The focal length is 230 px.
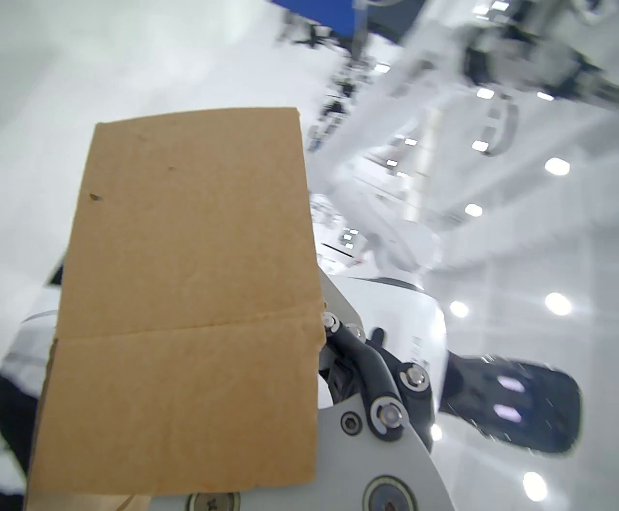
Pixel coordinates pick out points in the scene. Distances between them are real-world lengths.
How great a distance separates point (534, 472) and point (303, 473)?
254.00 inches

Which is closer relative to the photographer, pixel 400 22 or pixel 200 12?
pixel 200 12

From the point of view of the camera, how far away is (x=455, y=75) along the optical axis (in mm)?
273

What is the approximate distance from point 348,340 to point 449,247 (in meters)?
7.146

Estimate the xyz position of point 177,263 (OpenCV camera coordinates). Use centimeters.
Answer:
(-3.6, 0.1, 6.7)

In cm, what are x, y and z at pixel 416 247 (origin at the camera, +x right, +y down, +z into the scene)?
(23.5, -2.7, 46.9)

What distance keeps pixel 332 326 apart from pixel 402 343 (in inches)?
12.20

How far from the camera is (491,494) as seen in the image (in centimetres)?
377.5

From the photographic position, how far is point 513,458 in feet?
12.094

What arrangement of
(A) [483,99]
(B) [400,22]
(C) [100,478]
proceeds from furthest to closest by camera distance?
(A) [483,99], (B) [400,22], (C) [100,478]

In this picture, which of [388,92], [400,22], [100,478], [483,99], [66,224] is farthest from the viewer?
[483,99]

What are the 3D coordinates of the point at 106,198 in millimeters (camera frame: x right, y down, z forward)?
(-64, -20, 73)

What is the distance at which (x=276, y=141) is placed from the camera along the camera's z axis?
8.4cm

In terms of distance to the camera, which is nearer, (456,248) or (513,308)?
(513,308)

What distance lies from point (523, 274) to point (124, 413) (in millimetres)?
6360

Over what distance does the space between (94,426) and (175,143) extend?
0.286ft

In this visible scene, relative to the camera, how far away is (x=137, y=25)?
0.202 metres

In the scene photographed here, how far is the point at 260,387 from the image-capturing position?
56 mm

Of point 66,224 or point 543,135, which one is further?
point 543,135

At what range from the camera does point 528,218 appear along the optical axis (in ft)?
14.604

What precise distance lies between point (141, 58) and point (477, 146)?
7624 millimetres

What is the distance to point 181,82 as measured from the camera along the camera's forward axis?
0.301 meters

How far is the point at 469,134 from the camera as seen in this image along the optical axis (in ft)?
19.188
